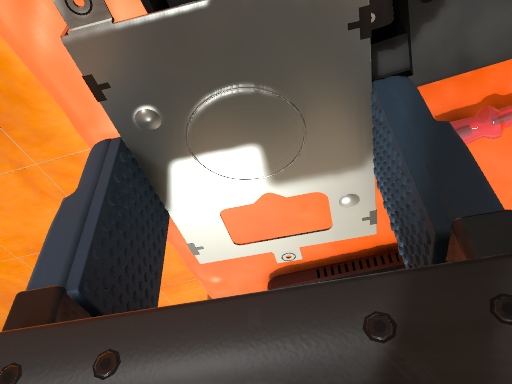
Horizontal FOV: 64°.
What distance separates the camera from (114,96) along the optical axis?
110 millimetres

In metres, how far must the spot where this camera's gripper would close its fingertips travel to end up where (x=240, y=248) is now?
0.048

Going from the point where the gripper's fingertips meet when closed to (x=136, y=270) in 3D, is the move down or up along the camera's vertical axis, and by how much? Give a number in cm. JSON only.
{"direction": "down", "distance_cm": 3.3}

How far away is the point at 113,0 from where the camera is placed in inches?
6.14

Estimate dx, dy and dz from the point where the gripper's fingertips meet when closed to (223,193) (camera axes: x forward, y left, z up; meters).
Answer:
(0.009, 0.011, -0.012)

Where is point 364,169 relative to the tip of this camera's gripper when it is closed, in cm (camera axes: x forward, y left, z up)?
(0.4, -3.5, -0.4)

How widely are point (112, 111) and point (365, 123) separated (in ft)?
0.236

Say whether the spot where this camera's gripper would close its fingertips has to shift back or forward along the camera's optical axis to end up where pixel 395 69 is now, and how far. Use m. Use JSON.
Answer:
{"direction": "forward", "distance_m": 0.025}

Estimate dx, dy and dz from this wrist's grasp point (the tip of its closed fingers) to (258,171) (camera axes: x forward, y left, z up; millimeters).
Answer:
(2, -1, -5)

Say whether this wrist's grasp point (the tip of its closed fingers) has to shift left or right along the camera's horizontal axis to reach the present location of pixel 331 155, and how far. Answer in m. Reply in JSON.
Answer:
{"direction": "right", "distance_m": 0.023}

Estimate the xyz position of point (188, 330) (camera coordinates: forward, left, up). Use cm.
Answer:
(6.7, 1.1, -2.2)

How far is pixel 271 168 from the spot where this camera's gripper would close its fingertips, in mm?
6

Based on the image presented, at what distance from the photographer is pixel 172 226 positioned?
25.9 centimetres

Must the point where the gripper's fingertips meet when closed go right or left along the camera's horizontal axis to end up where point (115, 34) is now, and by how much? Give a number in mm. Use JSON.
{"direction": "left", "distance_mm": 34}

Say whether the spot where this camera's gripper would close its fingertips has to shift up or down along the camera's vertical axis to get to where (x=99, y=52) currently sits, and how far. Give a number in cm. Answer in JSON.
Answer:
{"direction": "up", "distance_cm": 2.3}

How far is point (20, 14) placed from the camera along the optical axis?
0.159 metres

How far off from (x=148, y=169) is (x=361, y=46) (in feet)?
0.237

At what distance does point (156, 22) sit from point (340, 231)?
10.0 centimetres

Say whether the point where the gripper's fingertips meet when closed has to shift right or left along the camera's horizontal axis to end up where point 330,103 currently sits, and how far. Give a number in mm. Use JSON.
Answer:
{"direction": "right", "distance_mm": 20}

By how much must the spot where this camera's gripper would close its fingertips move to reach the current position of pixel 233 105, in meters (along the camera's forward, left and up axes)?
(-0.017, 0.006, 0.013)
